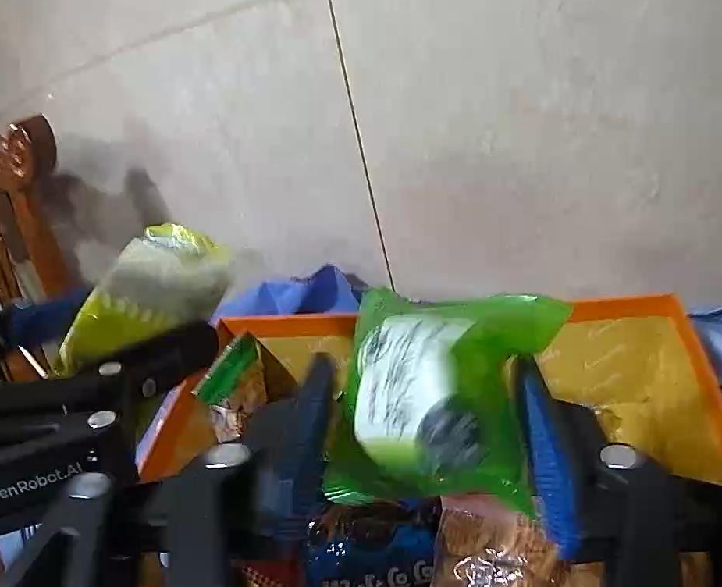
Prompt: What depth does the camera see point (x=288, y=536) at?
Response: around 7.2cm

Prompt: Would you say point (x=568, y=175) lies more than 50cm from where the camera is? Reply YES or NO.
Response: NO

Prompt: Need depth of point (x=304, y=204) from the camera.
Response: around 43.8cm

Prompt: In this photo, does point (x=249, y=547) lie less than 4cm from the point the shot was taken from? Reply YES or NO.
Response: NO

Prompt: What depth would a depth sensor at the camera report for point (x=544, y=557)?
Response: around 20.0cm

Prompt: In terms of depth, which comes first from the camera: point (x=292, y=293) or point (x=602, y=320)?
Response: point (x=602, y=320)

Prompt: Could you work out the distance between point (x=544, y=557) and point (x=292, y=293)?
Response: around 36.5cm

